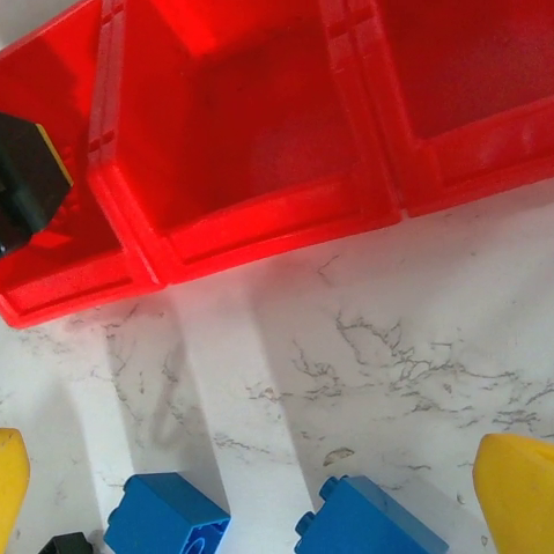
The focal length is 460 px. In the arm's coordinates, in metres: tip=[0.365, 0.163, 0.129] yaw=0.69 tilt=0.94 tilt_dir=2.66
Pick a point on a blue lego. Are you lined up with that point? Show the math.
Blue lego: pixel (164, 516)
Where the gripper would land if lowered vertically: (385, 468)
Gap right in the picture ≈ -0.086 m
Gap up in the picture ≈ -0.018 m
Picture right, in the arm's axes = (cos(yaw), sin(yaw)) = (cos(0.69), sin(0.69)) = (0.771, 0.637)
Picture up, in the arm's axes = (-sin(yaw), cos(yaw)) = (-0.637, 0.771)
Move = gap right × picture right + gap up × picture up = -0.086 × (0.771, 0.637) + (-0.018) × (-0.637, 0.771) = (-0.055, -0.069) m
New position = tip + move = (0.365, 0.163) + (-0.055, -0.069) = (0.310, 0.094) m
Distance to move = √((-0.055)² + (-0.069)²) = 0.088 m
Lined up (within 0.02 m)? 0.088 ≥ 0.02, so no
